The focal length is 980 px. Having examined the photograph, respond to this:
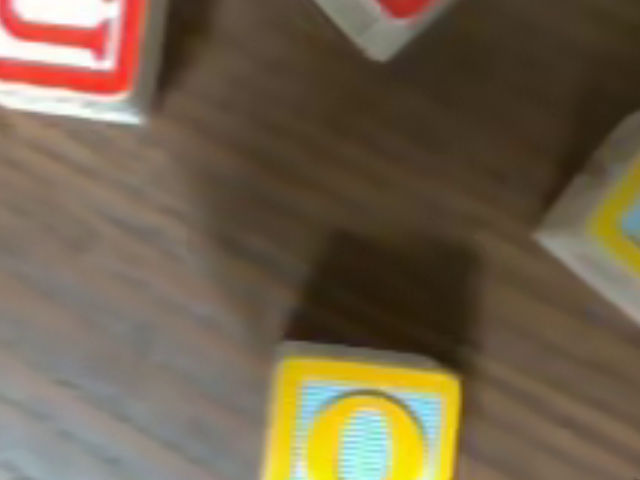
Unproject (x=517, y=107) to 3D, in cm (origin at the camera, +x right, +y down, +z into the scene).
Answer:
(3.6, -2.5, 19.3)

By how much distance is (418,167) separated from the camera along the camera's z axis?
19.1cm

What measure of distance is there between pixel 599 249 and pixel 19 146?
0.350 feet

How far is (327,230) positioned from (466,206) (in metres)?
0.03

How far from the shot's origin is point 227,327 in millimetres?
188

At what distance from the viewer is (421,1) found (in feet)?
0.53

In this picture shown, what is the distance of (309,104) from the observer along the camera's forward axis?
0.19 metres

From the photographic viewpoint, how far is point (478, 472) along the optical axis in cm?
19.1

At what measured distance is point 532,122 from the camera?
19.3 cm

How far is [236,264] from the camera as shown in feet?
0.62

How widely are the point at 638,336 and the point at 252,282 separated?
0.07 m

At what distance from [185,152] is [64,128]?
0.02 meters

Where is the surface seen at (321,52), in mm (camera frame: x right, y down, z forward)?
(-1, -35, 191)

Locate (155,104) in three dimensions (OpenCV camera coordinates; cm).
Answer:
(-3.2, -2.6, 18.8)

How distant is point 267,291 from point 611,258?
0.06 meters

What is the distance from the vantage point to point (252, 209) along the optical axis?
7.44 inches

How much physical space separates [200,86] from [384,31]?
1.52 inches

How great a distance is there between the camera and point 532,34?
0.634 ft
